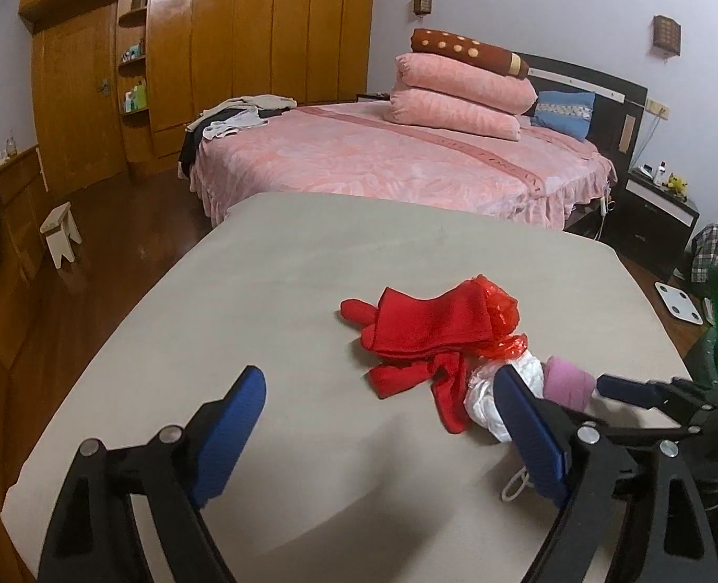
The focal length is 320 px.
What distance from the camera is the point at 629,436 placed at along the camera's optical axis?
3.97 inches

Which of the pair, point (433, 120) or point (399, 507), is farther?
point (433, 120)

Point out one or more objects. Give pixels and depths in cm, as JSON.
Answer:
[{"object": "red cloth glove", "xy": [424, 330], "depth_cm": 21.3}, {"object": "mask", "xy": [568, 382], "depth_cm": 18.5}]

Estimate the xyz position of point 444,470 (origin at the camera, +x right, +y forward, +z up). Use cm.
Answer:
(4.8, 16.3, -10.5)

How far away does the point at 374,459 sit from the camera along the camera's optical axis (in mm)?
170

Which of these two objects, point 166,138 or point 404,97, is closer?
point 404,97

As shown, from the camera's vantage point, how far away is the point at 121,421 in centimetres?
17.1

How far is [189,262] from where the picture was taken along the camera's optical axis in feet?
1.063

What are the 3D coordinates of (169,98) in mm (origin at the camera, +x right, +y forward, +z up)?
(-1648, 2024, 1620)

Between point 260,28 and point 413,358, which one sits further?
point 260,28

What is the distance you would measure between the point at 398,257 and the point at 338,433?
20.6 cm

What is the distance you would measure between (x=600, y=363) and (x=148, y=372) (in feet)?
1.238

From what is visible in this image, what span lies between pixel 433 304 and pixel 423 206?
0.252m

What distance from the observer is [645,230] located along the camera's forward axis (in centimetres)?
121.0

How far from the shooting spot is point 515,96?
1.070m

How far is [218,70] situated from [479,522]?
3.163 m

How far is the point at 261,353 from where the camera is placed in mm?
232

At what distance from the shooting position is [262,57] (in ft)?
7.507
